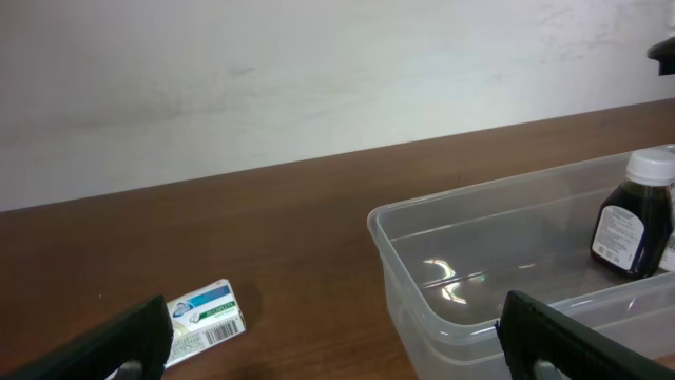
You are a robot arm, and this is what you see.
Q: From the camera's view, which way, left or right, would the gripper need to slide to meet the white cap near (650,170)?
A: right
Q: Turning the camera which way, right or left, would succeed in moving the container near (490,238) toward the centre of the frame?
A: right
